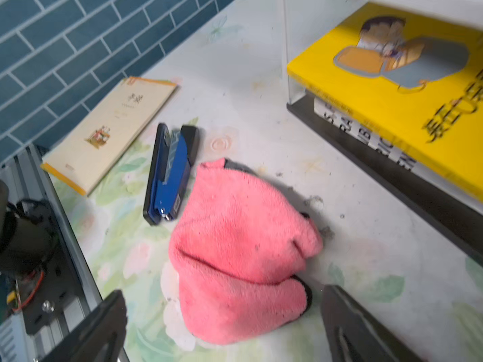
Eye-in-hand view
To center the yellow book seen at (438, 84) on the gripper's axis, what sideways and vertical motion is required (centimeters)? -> right 18.5 / up 6.0
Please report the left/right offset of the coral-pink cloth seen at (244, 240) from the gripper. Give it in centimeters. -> right 2.3
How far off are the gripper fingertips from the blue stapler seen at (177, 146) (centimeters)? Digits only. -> 26.1
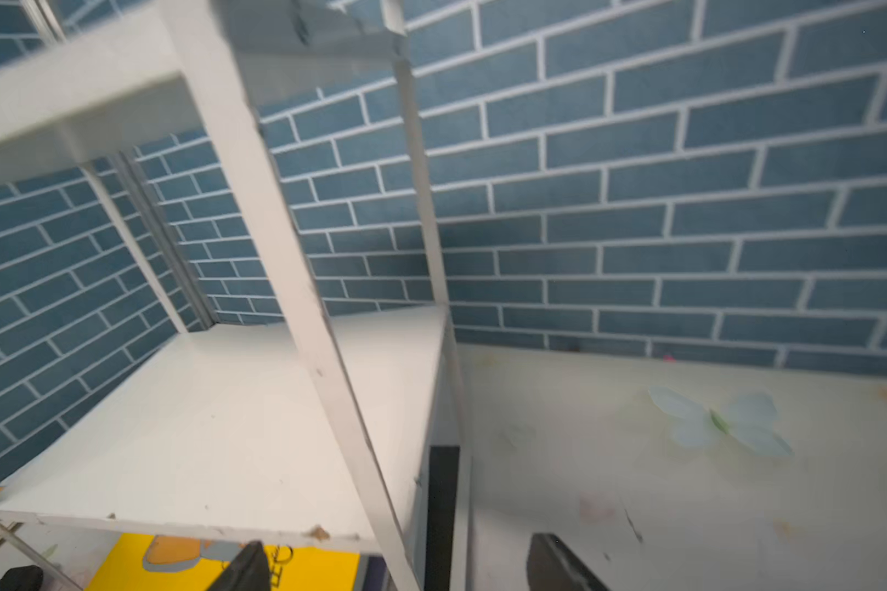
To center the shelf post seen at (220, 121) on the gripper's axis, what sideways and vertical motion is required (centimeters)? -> left 3.9 / up 9.2
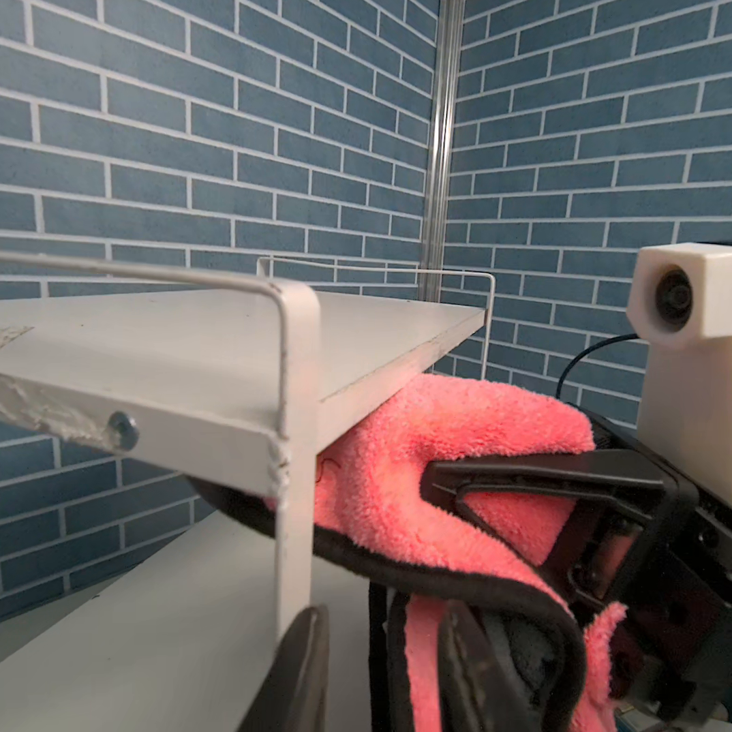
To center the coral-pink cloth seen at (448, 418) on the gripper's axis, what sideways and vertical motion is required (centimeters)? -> right 2.0 / up 1.0
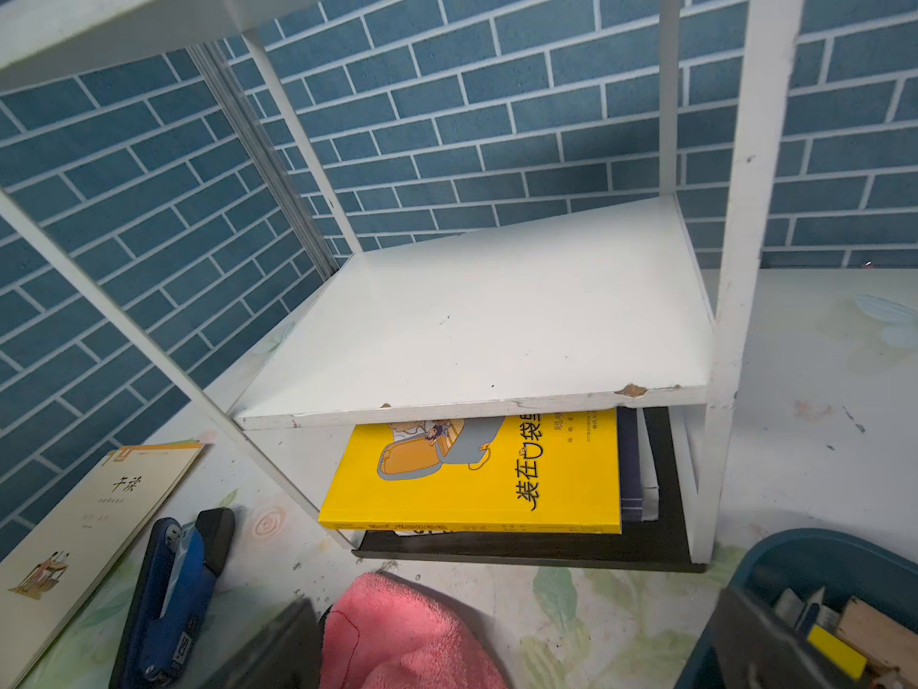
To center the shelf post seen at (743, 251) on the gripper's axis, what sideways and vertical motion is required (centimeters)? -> right 7.6 / up 6.2
